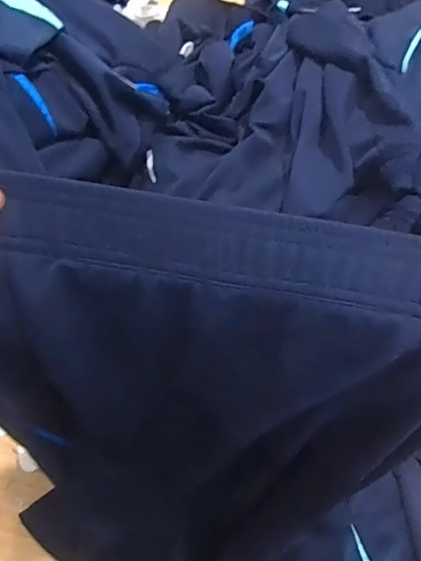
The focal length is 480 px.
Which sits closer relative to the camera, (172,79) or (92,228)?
(92,228)

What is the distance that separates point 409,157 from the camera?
53.9 cm

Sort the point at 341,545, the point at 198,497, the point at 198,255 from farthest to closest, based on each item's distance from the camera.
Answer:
the point at 341,545 > the point at 198,497 > the point at 198,255

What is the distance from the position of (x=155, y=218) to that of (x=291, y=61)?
528mm

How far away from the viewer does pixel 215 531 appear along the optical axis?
1.442 feet

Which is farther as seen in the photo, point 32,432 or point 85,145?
point 85,145

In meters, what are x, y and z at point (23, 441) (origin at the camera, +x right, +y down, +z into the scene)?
(-0.155, 0.134, 0.380)

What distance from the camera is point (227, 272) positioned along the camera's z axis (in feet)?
0.83

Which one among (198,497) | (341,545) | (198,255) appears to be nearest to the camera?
(198,255)

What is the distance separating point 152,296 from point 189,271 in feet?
0.09

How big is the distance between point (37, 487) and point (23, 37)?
0.49 m

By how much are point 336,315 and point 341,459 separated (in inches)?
5.74

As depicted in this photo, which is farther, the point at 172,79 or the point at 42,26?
the point at 172,79

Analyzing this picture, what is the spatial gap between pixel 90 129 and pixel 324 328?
0.46 meters

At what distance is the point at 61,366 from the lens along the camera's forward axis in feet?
0.98

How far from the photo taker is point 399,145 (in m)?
0.54

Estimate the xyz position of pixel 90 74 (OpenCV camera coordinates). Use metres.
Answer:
(-0.139, -0.232, 0.583)

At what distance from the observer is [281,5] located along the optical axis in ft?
3.07

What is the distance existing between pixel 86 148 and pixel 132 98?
0.283ft

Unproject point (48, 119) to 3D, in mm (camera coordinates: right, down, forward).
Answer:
(-174, -170, 537)

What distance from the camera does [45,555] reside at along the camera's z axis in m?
0.48

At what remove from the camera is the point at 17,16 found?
54.5 cm

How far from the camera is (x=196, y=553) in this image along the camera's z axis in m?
0.45
